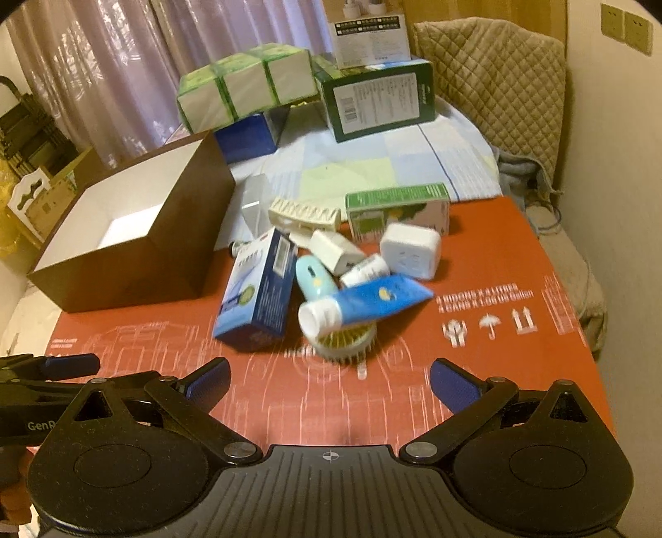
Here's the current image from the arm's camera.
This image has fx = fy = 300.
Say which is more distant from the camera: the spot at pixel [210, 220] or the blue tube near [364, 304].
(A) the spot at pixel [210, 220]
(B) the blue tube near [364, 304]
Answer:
(A)
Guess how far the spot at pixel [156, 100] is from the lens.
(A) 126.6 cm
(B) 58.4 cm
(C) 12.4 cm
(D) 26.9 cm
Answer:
(A)
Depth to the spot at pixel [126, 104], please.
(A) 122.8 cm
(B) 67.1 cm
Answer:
(A)
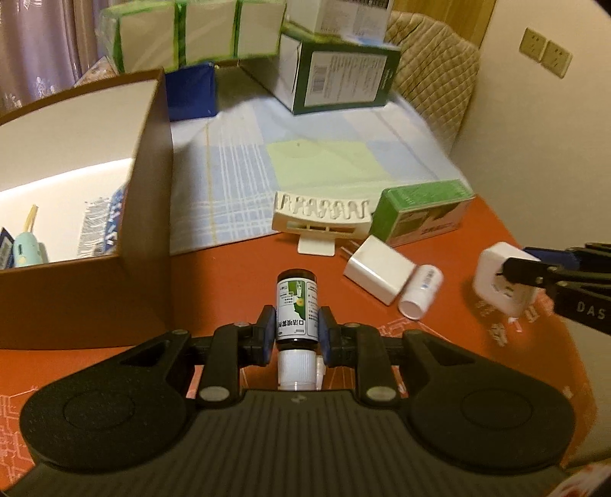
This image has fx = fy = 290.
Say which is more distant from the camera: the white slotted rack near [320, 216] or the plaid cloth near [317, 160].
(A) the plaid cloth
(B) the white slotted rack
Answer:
(A)
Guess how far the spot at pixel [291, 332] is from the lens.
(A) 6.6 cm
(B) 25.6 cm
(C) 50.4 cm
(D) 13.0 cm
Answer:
(D)
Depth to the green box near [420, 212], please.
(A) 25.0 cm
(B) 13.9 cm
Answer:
(A)
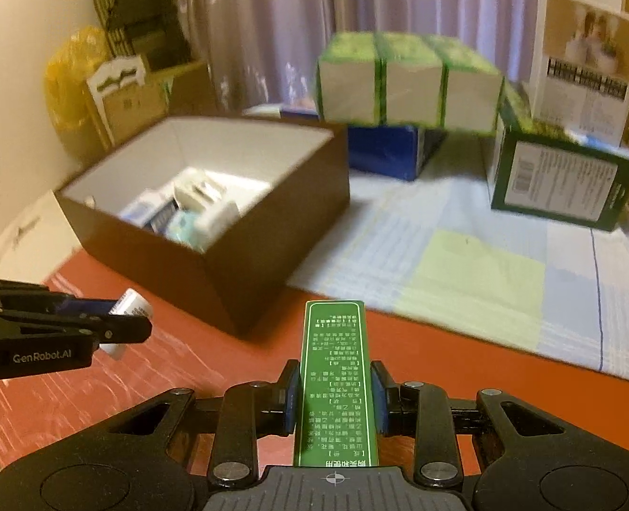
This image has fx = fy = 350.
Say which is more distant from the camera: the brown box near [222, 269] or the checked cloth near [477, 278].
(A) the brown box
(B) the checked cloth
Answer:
(B)
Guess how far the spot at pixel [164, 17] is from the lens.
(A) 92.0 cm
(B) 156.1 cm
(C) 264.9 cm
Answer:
(B)
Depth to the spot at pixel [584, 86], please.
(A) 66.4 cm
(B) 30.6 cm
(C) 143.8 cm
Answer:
(B)
